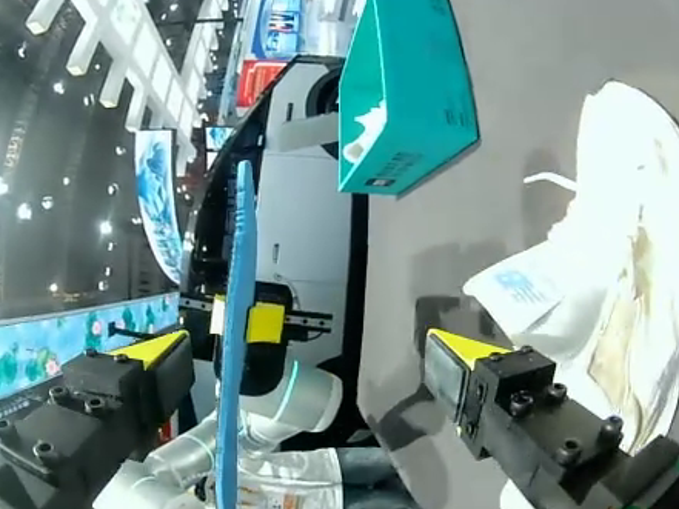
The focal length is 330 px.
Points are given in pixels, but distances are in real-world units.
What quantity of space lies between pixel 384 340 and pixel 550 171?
60.2cm

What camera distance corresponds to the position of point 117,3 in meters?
3.971

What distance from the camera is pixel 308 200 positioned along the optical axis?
8.744 ft

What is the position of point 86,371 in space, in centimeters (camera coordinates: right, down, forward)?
(-6.2, 3.2, 6.0)

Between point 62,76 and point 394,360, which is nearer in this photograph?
point 394,360

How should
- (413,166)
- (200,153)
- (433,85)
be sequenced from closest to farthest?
1. (433,85)
2. (413,166)
3. (200,153)

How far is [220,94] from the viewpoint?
652.5 cm

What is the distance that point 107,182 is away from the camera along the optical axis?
5.364 m

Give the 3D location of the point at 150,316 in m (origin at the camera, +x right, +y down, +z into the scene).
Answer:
(-4.540, 1.612, 6.906)

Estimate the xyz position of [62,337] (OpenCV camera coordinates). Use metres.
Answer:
(-5.122, 1.770, 4.375)

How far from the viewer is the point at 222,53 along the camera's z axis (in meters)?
6.473

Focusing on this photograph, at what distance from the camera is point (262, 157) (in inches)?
103.28

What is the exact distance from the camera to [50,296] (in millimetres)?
4184

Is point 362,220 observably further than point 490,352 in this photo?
Yes

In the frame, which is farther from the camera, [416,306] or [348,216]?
[348,216]

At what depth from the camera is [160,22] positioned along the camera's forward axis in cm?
554.2

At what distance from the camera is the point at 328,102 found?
277.0 cm

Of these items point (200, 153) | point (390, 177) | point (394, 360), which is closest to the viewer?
point (390, 177)

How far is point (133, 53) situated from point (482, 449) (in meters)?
8.033

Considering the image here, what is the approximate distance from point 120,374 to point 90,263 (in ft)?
23.526

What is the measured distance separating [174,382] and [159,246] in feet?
22.036

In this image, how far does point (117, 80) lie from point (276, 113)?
5188 millimetres

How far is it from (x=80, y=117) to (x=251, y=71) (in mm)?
3874
